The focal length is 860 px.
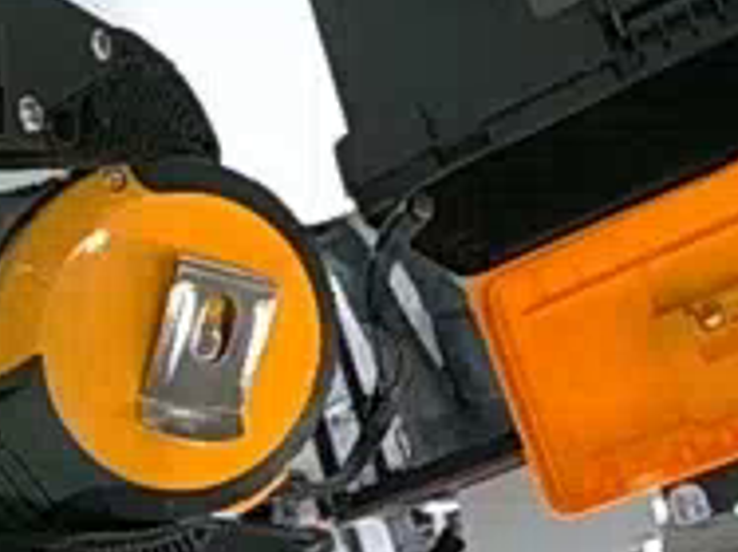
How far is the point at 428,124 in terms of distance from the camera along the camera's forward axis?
1.386 feet

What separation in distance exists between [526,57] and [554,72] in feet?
0.060

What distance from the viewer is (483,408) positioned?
244.4cm

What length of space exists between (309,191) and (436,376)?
5.932 feet

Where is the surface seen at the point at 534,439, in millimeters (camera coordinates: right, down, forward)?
(113, 111, 563)

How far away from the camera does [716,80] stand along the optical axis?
0.530m

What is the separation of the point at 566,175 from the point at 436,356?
200.1 cm

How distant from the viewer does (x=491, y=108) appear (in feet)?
1.356

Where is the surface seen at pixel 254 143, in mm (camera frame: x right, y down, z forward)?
(-78, -93, 640)

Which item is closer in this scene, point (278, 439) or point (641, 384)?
point (278, 439)

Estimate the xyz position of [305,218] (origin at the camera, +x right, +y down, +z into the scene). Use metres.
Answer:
(-0.052, -0.049, 0.780)

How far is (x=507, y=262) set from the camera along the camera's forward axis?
0.571 m

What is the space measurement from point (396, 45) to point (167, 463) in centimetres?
32.0

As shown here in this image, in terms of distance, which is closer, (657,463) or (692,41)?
(692,41)

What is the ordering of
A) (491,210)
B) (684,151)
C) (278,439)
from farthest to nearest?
(491,210) → (684,151) → (278,439)

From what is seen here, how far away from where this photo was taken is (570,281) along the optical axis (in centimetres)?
60.0

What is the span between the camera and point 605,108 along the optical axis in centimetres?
55.3

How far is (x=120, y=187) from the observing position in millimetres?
176

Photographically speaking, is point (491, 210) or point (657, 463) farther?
point (491, 210)

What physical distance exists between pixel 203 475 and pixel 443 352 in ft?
7.760

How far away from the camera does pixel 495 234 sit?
1.897 feet

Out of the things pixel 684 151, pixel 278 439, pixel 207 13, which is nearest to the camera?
pixel 278 439

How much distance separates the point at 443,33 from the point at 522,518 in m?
1.292
